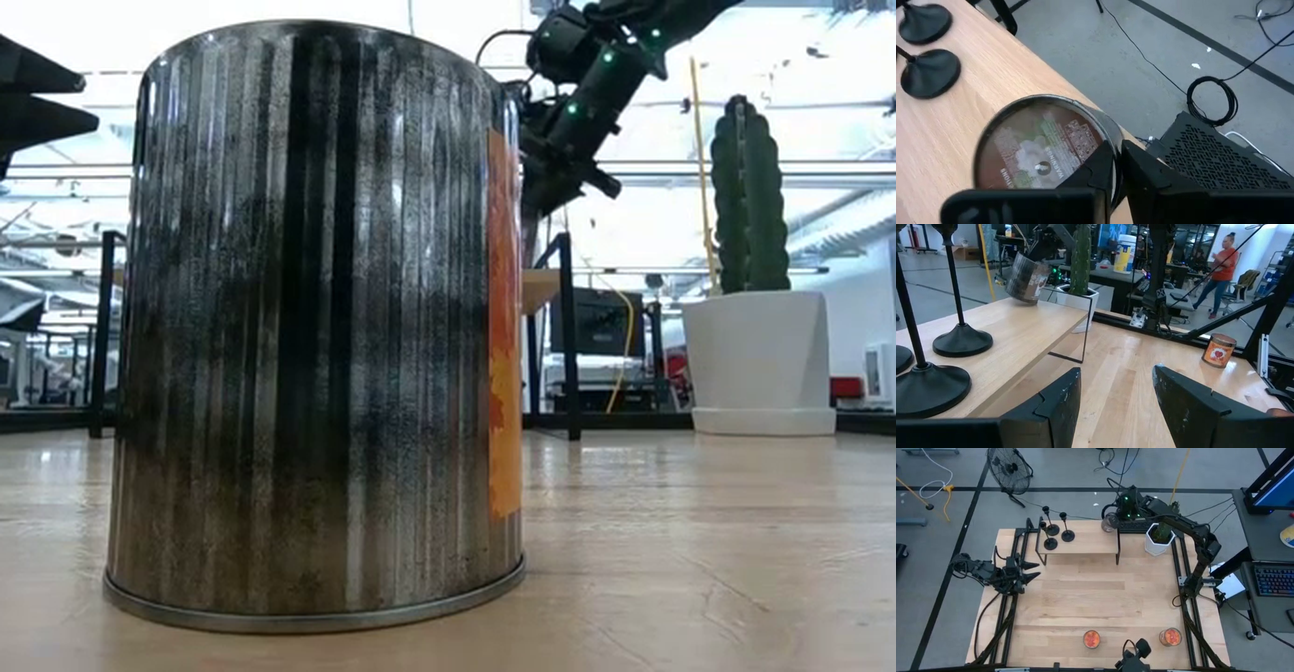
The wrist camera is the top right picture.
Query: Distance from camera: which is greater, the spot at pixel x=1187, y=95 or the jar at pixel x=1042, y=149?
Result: the spot at pixel x=1187, y=95
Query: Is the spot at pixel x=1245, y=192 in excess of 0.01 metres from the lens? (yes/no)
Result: yes
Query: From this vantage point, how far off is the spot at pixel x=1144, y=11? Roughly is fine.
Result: about 1.51 metres
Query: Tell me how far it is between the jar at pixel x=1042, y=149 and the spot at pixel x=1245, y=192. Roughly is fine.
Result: about 0.09 metres
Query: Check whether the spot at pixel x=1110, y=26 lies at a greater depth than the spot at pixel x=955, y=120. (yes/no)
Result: yes
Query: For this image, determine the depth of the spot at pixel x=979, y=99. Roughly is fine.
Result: about 0.23 metres
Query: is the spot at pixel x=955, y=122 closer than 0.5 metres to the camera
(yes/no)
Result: yes
